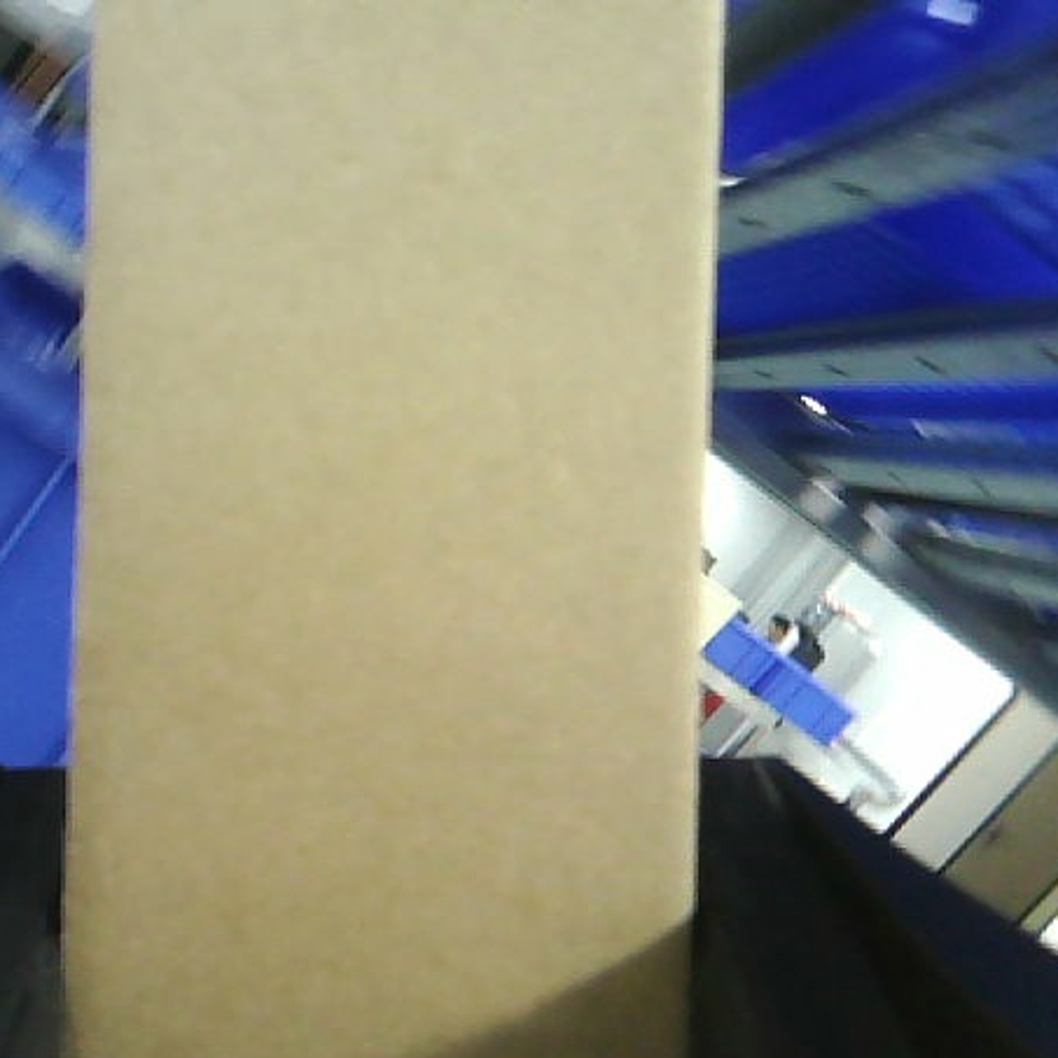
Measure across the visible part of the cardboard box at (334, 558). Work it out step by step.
True size ≈ 4.7 cm
Edge pixels: (78, 550), (699, 570)
Apparent size = √((699 − 78)² + (570 − 550)²) = 621 px
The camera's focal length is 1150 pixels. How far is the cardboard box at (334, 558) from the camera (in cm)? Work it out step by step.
Distance from the camera = focal length × true size ÷ apparent size = 1150 × 4.7 ÷ 621 = 8.7 cm
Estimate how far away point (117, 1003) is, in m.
0.086
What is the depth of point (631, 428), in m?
0.086
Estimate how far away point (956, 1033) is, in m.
0.067
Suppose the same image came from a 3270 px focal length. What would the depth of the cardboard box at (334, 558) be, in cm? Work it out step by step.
Distance from the camera = focal length × true size ÷ apparent size = 3270 × 4.7 ÷ 621 = 24.7 cm
